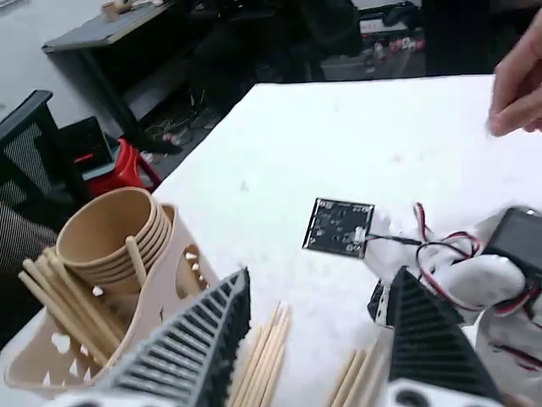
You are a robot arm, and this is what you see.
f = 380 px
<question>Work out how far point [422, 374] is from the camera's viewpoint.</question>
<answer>~0.085 m.</answer>
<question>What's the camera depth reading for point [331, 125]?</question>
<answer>~0.564 m.</answer>
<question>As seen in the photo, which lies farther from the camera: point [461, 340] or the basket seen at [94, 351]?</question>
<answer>The basket seen at [94, 351].</answer>
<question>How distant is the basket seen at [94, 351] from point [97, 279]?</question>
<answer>~0.052 m.</answer>
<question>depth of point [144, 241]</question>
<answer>~0.254 m.</answer>
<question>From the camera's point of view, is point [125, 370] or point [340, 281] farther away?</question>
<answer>Point [340, 281].</answer>
